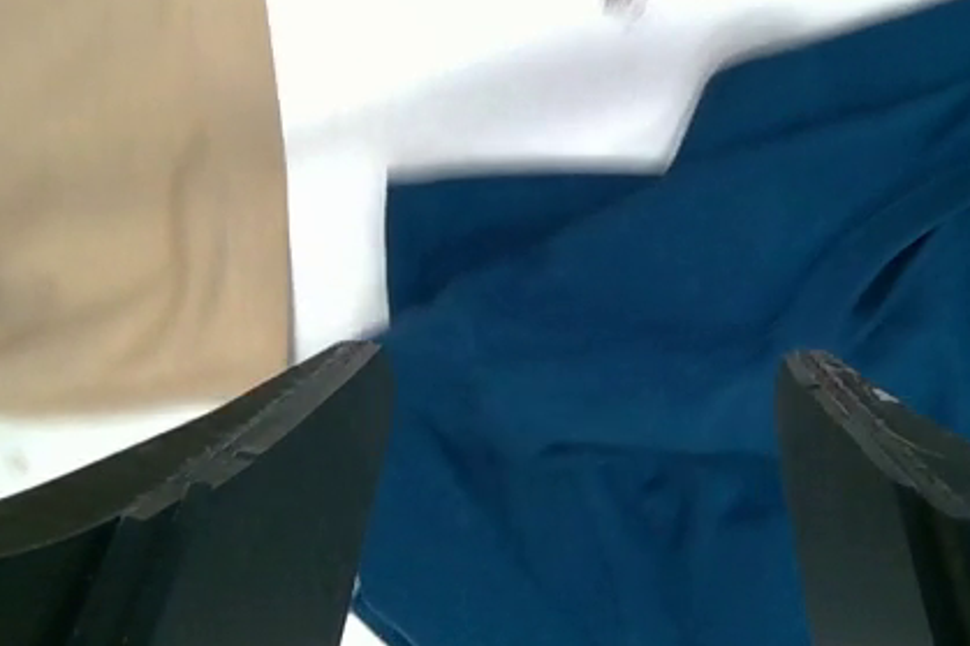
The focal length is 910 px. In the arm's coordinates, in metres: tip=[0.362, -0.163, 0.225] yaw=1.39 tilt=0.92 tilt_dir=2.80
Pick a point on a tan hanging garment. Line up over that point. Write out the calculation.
Tan hanging garment: at (65, 40)
Where the gripper would land: (499, 322)
Error right in the picture ≈ -0.158 m
Error up in the picture ≈ 0.103 m
Picture right, in the arm's axes = (cos(yaw), sin(yaw)) = (cos(1.39), sin(1.39)) = (0.180, 0.984)
Picture up, in the arm's axes = (-sin(yaw), cos(yaw)) = (-0.984, 0.180)
Move = error right * picture right + error up * picture up = -0.158 * (0.180, 0.984) + 0.103 * (-0.984, 0.180) = (-0.130, -0.137) m
Goal = tip + move = (0.362, -0.163) + (-0.130, -0.137) = (0.232, -0.300) m
Distance to move = sqrt((-0.130)^2 + (-0.137)^2) = 0.189 m
Lined up before the move (within 0.02 m)? 0.189 >= 0.02, so no
